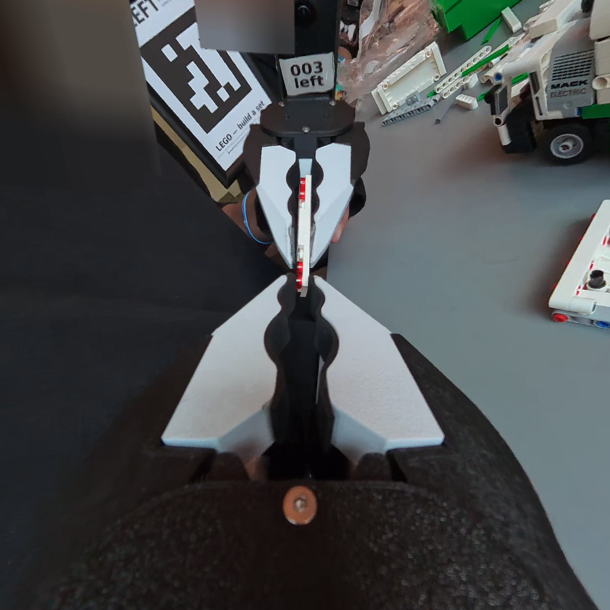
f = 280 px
What distance is there between pixel (512,229) and pixel (348,312)?
A: 0.26 metres B: 0.17 metres C: 0.11 metres
B
Does pixel (348,312) lie beyond 0.078 metres of the camera?
A: Yes B: No
A
Which would the camera see as farther away: pixel (533,202) or pixel (310,278)?
A: pixel (533,202) B: pixel (310,278)
A
Length of the straight line joining pixel (306,423) and pixel (219,268)?
A: 0.28 metres B: 0.15 metres
B
whats closer to the camera pixel (306,423) or pixel (219,268)
A: pixel (219,268) B: pixel (306,423)
B
What distance is pixel (512,229) from the camera at?
A: 0.20 metres B: 0.39 metres
A
Estimate the real-world distance between pixel (579,558) and pixel (310,278).
A: 0.15 metres B: 0.54 metres C: 1.03 metres D: 0.28 metres
A
